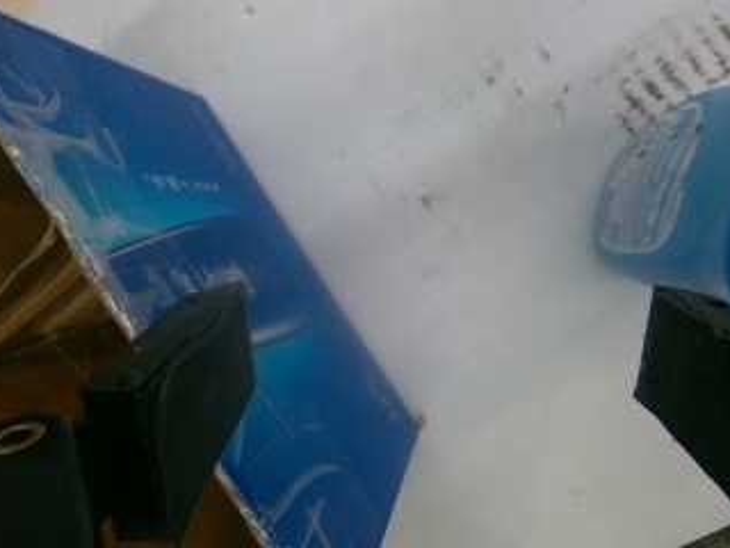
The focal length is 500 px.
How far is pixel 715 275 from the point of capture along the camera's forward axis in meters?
0.127

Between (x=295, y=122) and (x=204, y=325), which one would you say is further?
(x=295, y=122)

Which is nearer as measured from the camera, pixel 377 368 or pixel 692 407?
pixel 692 407

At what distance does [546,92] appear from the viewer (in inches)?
10.57

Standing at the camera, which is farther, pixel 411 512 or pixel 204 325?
pixel 411 512

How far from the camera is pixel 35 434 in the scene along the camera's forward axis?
0.063 meters

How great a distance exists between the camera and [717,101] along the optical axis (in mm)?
169

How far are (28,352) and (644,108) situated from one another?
327 millimetres

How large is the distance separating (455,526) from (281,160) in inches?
9.99

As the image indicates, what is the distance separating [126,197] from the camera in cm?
18.2

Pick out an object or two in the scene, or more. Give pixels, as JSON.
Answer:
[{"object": "box wall", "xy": [254, 332]}]

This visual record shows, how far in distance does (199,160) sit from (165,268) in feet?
0.300

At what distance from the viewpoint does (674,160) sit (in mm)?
178

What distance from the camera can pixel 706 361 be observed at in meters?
0.077

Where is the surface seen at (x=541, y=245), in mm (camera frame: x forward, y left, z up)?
(279, -102, 16)

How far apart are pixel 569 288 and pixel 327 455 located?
0.548 ft

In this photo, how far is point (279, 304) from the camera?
239 millimetres

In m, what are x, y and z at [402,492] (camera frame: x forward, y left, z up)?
(0.316, -0.024, -0.140)
